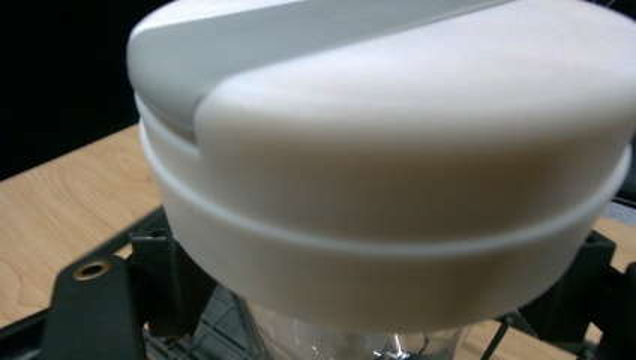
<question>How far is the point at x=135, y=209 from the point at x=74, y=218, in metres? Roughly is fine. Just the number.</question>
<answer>0.06</answer>
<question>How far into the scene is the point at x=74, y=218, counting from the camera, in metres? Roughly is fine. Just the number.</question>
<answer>0.33</answer>
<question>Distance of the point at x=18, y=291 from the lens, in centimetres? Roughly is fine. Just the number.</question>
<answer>26</answer>
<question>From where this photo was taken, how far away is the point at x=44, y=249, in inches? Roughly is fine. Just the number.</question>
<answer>12</answer>
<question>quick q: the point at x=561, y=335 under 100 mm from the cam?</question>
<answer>yep</answer>
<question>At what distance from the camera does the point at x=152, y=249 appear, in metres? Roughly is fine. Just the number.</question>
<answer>0.07</answer>
